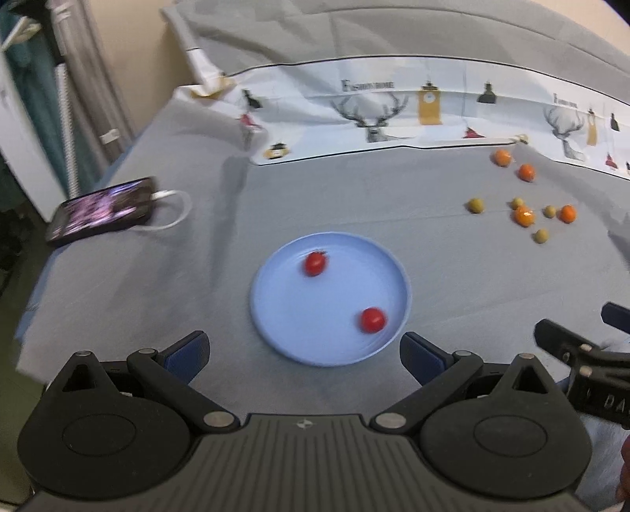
Operator: How far away does the surface at (222, 380) sit from the point where this was shot? Report lengths in centimetres. Leave out the unit.
Robot: 29.8
Operator: checking depth order, the surface at (102, 73) or the surface at (299, 299) nearer the camera?
Robot: surface at (299, 299)
Operator: How much distance separates the camera from the surface at (258, 103)? Report lengths in centimetres. Leave out the unit.
Robot: 60.4
Operator: Which is nearer in depth, the surface at (391, 54) or the surface at (255, 313)?
Robot: surface at (255, 313)
Operator: Range to the surface at (145, 55)? Report lengths in centimetres. Leave out the unit.
Robot: 66.1
